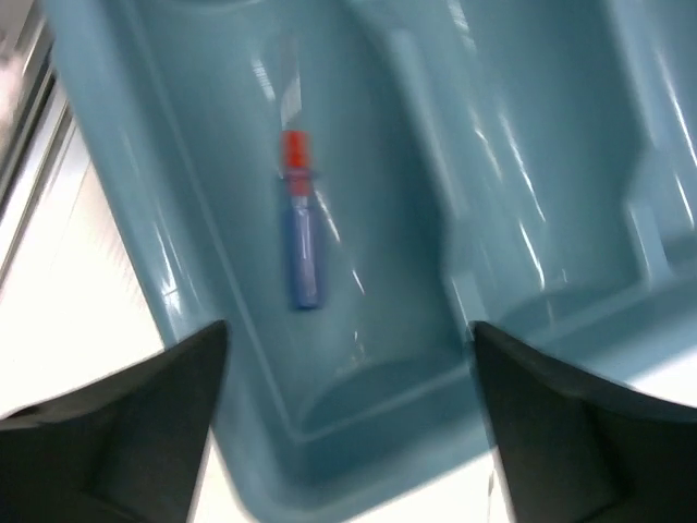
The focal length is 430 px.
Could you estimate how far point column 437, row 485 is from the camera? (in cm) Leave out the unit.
28.6
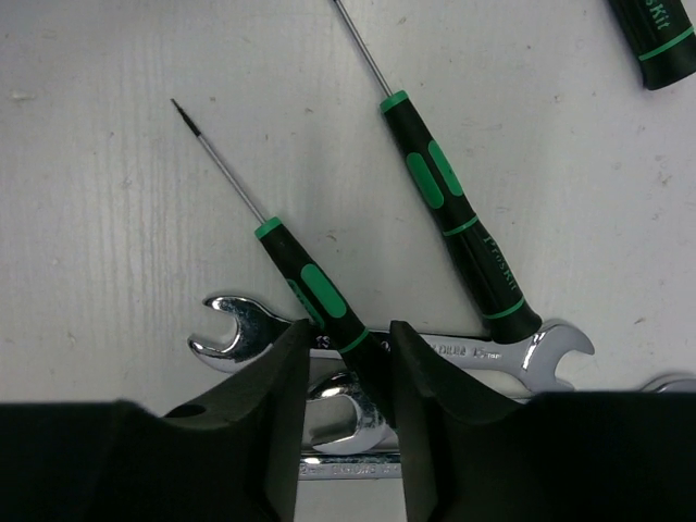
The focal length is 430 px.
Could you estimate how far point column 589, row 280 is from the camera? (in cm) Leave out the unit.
17.3
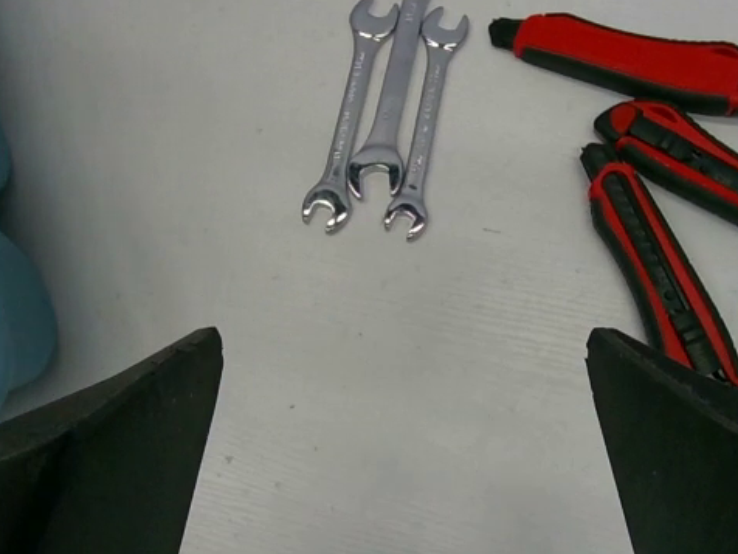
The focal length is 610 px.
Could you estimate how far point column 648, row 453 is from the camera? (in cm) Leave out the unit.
11.0
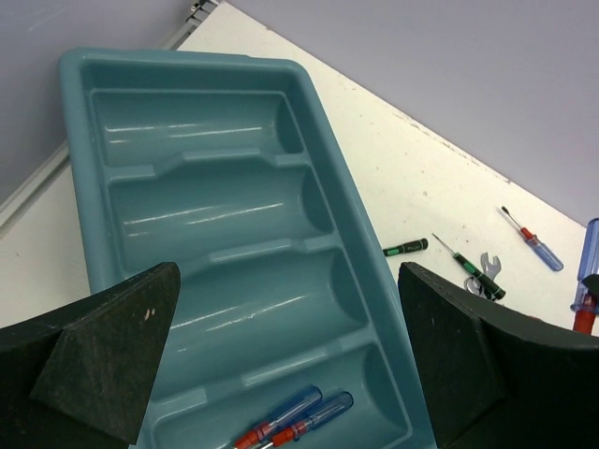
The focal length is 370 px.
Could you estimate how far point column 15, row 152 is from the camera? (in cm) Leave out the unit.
39.0
